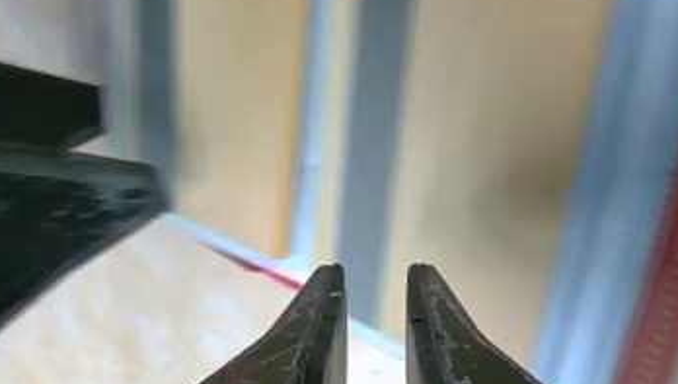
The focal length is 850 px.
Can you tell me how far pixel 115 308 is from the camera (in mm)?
280

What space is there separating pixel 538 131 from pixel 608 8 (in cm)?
2.6

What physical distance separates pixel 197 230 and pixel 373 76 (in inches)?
2.89

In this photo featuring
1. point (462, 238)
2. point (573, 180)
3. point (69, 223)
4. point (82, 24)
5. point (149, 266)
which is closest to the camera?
point (573, 180)

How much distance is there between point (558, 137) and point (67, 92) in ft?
0.449

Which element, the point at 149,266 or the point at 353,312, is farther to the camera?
the point at 149,266

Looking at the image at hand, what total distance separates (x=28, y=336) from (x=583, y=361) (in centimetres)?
23.6

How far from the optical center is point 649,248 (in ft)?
0.470

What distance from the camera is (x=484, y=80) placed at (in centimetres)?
15.3

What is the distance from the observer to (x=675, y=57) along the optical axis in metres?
0.128

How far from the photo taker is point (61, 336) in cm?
31.0

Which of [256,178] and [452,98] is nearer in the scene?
[452,98]

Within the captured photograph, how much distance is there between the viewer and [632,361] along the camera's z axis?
0.509ft

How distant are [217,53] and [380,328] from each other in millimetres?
74

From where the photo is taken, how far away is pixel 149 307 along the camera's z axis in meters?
0.267

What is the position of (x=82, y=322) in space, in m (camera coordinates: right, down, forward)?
(-0.087, 0.044, 0.297)

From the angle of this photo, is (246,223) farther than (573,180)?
Yes

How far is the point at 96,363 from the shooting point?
0.301 m

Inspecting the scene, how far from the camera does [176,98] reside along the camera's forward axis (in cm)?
20.6

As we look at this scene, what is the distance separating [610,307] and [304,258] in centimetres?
7.6

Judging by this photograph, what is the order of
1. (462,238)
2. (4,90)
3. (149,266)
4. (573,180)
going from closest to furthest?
(573,180) → (462,238) → (4,90) → (149,266)

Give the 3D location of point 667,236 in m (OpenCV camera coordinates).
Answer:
(0.056, 0.008, 0.141)

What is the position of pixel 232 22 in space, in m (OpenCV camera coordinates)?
(-0.023, -0.038, 0.188)
